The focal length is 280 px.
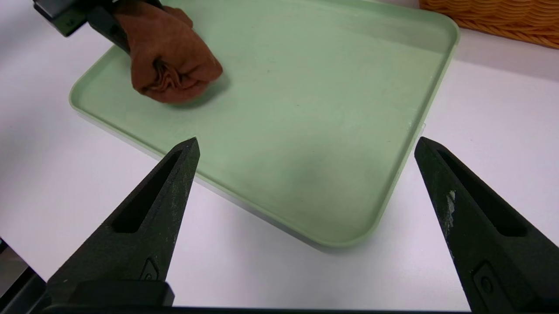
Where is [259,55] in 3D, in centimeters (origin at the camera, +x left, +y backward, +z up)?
(2.6, -32.7, 12.1)

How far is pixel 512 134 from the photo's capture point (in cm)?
23.4

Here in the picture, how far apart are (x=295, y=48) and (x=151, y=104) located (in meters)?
0.177

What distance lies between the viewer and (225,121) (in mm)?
292

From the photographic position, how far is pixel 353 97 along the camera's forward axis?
27.8 centimetres

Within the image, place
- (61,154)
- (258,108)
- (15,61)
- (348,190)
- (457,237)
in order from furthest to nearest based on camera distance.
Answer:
(15,61) > (61,154) > (258,108) > (348,190) > (457,237)

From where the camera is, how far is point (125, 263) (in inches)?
2.48

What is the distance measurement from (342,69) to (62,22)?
253 mm

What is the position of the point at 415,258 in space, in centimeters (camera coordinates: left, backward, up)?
(-9.7, -20.5, -7.2)

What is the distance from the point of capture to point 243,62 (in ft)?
1.072

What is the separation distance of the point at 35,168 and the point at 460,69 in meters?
0.461

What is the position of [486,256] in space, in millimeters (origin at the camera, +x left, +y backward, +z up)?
(-52, -71, -25)

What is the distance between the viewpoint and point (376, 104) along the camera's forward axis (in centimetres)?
26.9

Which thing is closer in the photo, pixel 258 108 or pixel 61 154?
pixel 258 108

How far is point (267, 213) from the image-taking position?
0.235 meters

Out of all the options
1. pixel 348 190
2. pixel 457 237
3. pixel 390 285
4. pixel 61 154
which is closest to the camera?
pixel 457 237

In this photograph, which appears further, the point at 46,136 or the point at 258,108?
the point at 46,136

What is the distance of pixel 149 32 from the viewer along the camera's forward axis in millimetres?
249

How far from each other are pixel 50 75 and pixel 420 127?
472 millimetres

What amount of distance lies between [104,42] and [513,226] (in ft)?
1.608

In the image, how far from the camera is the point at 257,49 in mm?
333

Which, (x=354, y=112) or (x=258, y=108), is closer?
(x=354, y=112)

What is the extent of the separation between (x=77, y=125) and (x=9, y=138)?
93 millimetres
